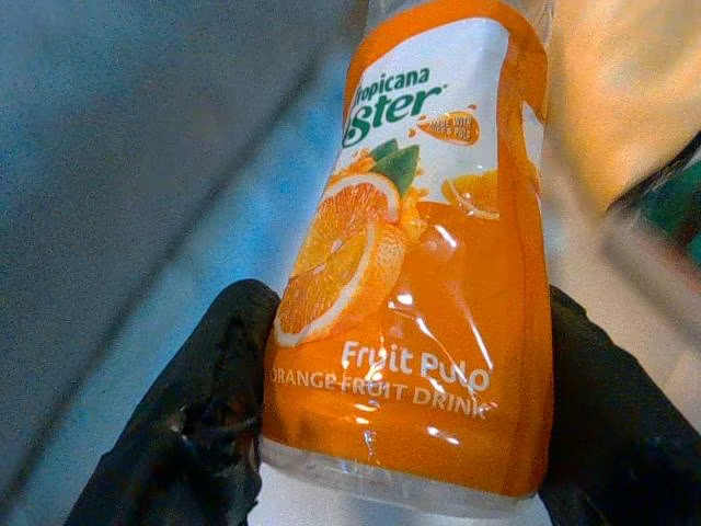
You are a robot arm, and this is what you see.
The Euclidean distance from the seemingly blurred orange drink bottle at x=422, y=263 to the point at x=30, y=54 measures 4 inches.
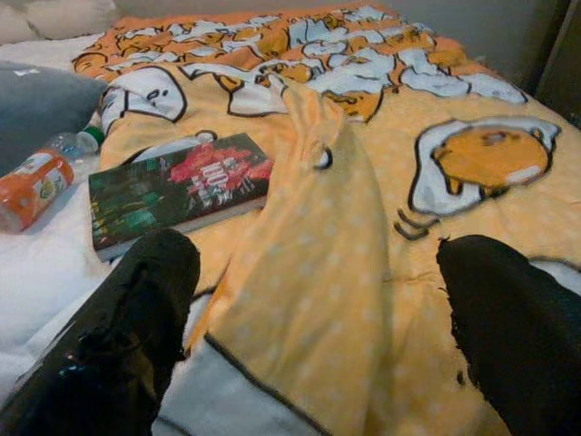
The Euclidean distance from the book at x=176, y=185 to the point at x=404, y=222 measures 10 inches.
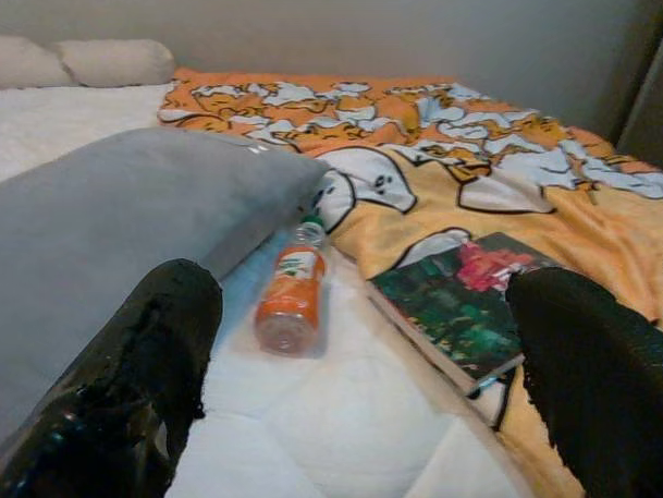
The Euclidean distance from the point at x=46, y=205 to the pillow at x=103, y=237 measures 2 inches.
